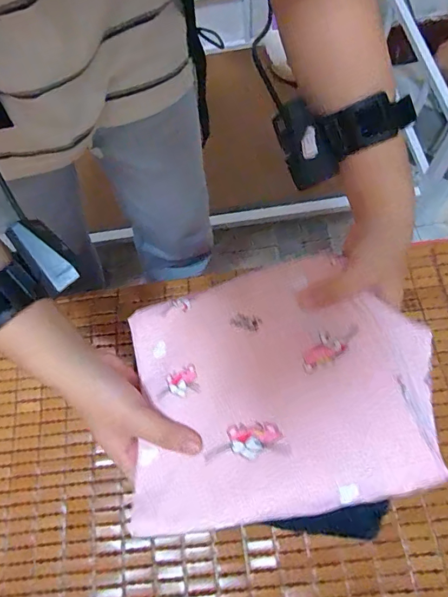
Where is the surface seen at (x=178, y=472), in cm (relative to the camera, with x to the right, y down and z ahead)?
(-3.4, 12.6, 31.4)

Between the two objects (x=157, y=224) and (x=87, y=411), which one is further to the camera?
(x=157, y=224)

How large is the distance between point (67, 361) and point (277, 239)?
850mm

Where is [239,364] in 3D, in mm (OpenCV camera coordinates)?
(11, 50, 328)

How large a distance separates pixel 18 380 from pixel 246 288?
13.69 inches

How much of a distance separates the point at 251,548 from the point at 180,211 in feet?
1.40

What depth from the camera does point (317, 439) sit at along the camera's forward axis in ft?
0.96

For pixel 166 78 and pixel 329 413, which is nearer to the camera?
pixel 329 413

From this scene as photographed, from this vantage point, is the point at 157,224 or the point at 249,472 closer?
the point at 249,472

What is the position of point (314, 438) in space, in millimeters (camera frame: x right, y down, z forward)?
(60, 94, 294)

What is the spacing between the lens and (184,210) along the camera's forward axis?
2.000 feet

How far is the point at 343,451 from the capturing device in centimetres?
28.8

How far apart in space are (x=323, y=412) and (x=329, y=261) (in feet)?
0.40

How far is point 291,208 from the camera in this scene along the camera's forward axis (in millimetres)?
1112

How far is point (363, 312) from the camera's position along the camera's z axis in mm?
321

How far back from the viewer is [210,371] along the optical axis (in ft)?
1.10

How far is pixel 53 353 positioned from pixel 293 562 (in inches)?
13.09

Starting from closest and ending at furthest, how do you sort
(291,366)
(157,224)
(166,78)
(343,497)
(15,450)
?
(343,497), (291,366), (166,78), (15,450), (157,224)

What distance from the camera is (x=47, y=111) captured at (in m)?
0.39

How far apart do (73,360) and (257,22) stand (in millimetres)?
1138

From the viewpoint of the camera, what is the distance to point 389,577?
1.474 feet

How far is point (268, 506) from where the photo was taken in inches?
11.47

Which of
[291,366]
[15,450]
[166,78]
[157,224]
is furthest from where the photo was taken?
[157,224]
